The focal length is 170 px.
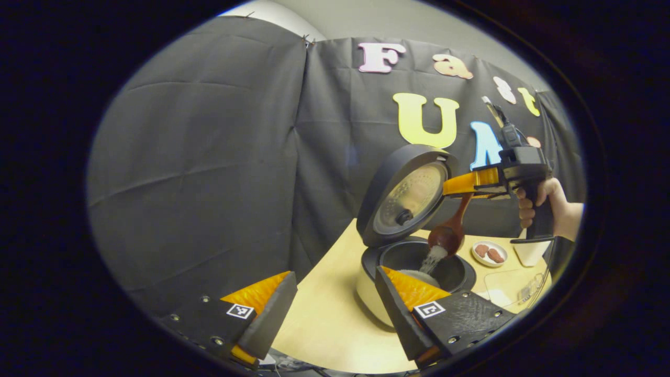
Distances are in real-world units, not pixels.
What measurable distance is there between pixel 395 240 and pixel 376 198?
0.203m

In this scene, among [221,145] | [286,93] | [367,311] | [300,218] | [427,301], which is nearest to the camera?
[427,301]

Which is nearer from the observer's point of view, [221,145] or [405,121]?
[221,145]

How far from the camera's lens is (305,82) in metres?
0.779

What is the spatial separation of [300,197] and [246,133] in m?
0.516

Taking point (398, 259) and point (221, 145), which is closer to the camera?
point (398, 259)

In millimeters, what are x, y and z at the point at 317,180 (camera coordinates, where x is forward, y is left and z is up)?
(918, 103, 77)

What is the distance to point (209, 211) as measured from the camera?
0.516m

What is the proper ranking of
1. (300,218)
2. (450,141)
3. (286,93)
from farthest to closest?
1. (300,218)
2. (286,93)
3. (450,141)

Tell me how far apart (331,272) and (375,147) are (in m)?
0.673

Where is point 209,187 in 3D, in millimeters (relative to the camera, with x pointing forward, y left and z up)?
(512, 492, 26)

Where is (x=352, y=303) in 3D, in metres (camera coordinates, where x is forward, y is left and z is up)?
(0.354, -0.043, -0.337)

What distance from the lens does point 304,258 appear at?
41.74 inches

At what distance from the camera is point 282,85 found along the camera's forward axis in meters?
0.696

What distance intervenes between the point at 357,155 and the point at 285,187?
1.368 ft

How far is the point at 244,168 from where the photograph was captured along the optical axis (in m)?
0.636

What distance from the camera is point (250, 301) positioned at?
0.253 ft

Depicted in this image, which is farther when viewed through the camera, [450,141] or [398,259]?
[450,141]

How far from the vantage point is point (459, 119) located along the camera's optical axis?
60.3 centimetres

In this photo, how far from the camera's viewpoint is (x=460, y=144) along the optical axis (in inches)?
25.34

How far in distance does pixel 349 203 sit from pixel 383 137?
44.6 cm

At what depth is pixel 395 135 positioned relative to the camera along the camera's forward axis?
29.63 inches

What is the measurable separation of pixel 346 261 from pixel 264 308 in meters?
0.519
